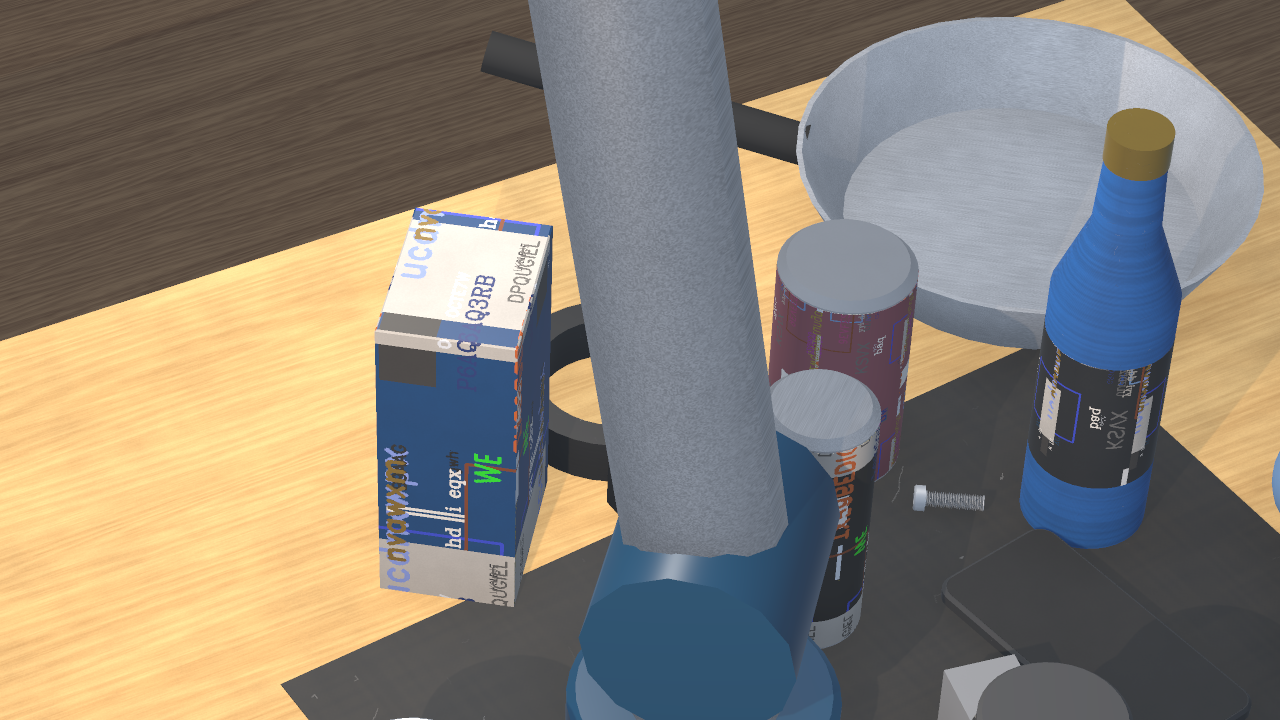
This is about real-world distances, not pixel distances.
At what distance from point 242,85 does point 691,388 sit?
1.724m

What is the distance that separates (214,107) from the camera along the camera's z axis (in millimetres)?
3124

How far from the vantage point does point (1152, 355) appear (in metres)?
1.687

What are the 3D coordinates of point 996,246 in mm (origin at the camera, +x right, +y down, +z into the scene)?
(184, -59, 1919)

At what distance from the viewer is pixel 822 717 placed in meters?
1.633

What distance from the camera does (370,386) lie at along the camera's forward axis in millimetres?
1832

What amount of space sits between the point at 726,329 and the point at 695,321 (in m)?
0.017

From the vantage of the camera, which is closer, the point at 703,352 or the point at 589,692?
the point at 703,352

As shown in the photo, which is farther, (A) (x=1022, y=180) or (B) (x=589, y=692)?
(A) (x=1022, y=180)

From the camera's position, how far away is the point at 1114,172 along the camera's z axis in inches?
64.32

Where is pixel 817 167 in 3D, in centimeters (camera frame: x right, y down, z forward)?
(9.2, -9.9, 192.0)

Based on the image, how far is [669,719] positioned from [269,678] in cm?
20.8

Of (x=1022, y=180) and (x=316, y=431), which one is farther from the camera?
(x=1022, y=180)

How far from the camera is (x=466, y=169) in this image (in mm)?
3075

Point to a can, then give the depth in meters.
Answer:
[848, 314], 1.706 meters

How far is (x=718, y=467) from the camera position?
1.509 m

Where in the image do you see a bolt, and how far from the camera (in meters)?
(945,500), 1.773 meters

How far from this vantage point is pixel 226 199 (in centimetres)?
303.6

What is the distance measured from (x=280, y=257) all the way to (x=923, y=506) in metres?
0.365
